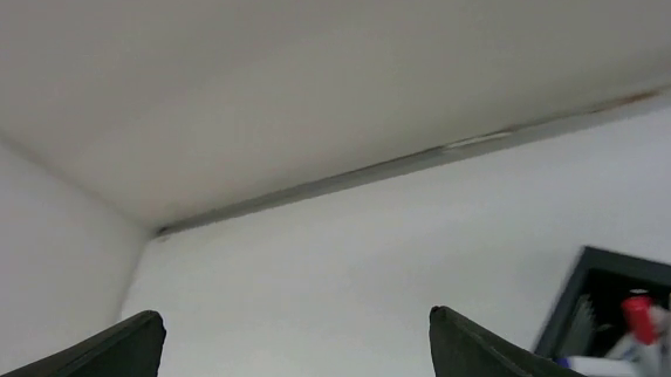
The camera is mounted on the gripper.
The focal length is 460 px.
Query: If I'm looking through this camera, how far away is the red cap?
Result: ~28.0 cm.
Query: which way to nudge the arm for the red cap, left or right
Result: Right.
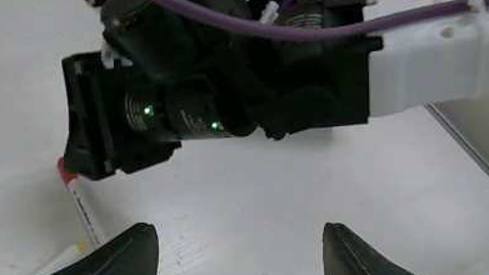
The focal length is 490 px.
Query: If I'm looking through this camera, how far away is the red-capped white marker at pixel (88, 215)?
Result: ~47.1 cm.
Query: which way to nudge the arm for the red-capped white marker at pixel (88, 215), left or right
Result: Left.
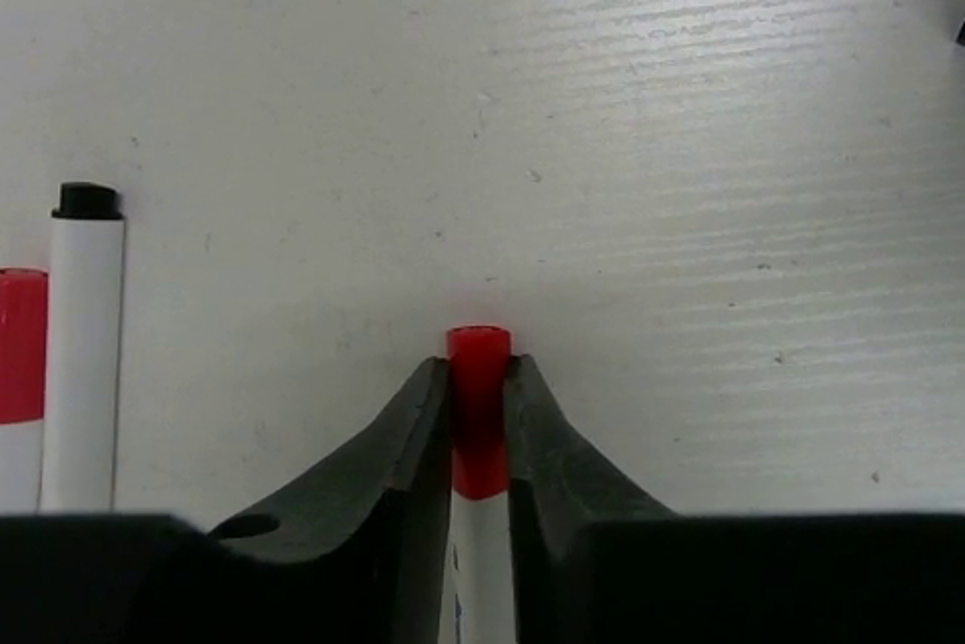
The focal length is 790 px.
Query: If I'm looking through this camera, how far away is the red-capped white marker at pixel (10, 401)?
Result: ~15.5 cm.
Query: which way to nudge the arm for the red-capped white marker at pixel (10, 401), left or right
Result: Left.
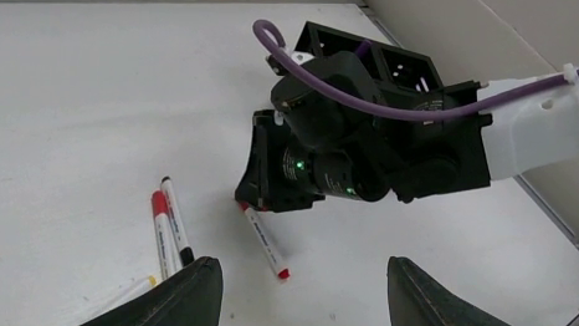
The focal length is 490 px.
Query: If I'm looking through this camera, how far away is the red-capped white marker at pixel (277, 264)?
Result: ~52.7 cm.
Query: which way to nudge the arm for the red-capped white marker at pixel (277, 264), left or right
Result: Left.
